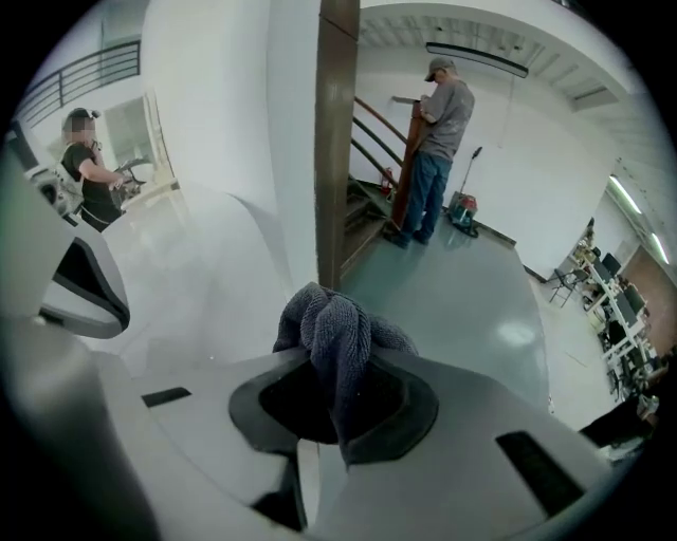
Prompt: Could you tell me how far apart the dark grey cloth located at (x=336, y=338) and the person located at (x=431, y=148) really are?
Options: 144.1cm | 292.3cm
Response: 144.1cm

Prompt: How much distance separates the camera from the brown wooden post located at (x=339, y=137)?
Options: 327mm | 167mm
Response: 327mm

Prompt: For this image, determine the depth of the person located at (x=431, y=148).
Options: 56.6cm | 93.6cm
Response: 93.6cm

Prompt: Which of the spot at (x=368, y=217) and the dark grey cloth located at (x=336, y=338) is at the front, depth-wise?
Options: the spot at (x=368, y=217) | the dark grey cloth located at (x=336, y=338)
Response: the dark grey cloth located at (x=336, y=338)

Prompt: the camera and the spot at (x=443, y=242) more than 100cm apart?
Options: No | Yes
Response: Yes

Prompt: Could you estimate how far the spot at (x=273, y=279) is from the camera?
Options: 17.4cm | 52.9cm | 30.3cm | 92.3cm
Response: 17.4cm

